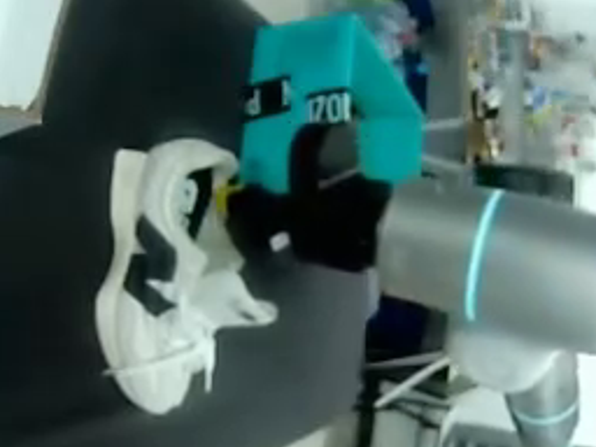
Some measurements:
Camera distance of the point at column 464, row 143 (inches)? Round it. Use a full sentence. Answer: The point at column 464, row 143 has a depth from the camera of 114 inches.
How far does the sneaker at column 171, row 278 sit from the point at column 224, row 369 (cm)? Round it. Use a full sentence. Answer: The distance separating the point at column 224, row 369 and the sneaker at column 171, row 278 is roughly 27 centimetres.
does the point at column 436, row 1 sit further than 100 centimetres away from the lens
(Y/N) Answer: Y
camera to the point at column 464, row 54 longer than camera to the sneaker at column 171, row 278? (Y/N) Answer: Y
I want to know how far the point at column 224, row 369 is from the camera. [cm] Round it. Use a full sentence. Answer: From the lens, the point at column 224, row 369 is about 67 centimetres away.
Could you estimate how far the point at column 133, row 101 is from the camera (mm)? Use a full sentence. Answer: The point at column 133, row 101 has a depth from the camera of 505 millimetres.
